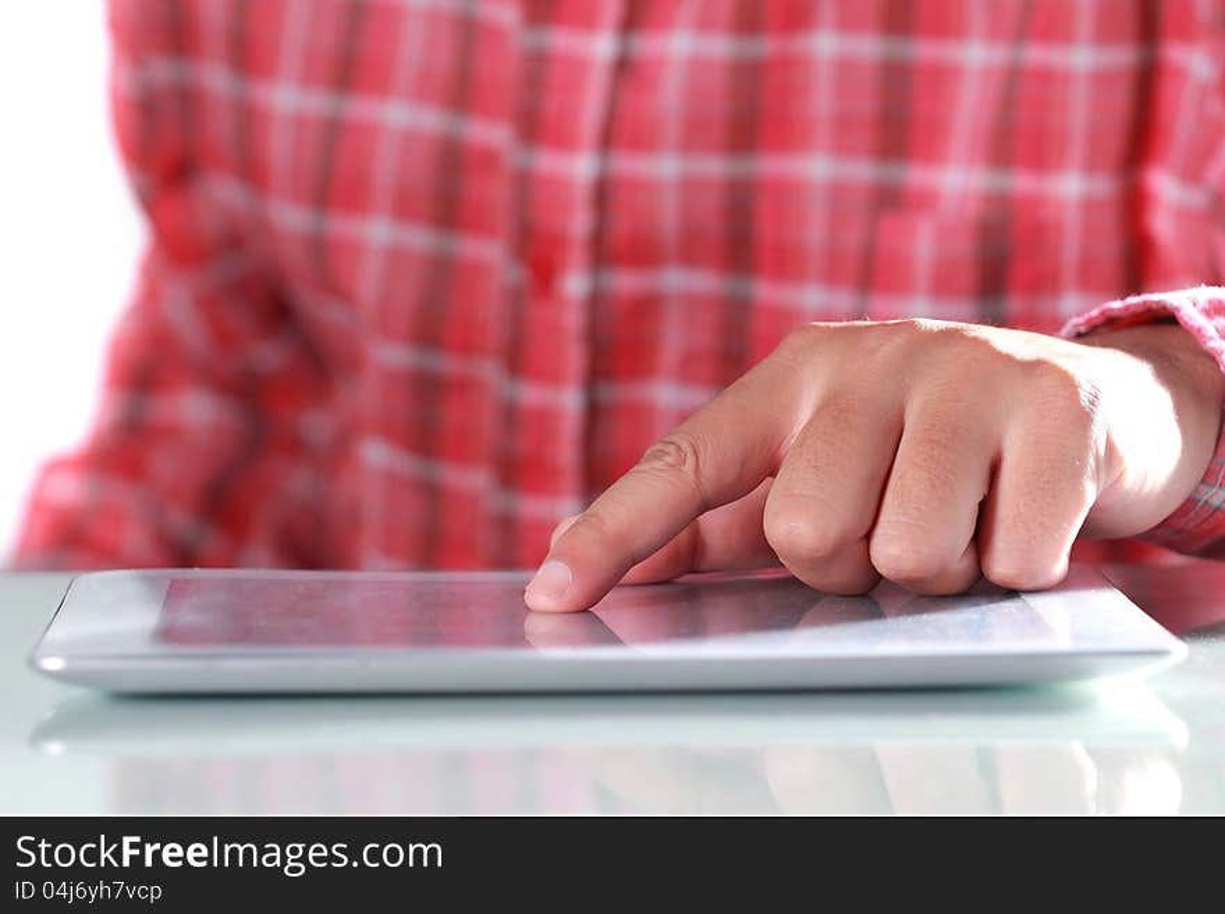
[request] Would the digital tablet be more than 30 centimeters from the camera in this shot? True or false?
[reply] true
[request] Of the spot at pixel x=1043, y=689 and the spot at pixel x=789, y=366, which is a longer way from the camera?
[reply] spot at pixel x=789, y=366
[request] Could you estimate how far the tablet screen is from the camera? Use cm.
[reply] 48
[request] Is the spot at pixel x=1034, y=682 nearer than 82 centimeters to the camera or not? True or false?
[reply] true
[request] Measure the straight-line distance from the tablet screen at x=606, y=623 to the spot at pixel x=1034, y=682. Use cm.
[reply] 9
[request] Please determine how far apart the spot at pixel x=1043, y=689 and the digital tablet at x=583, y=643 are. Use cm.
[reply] 9
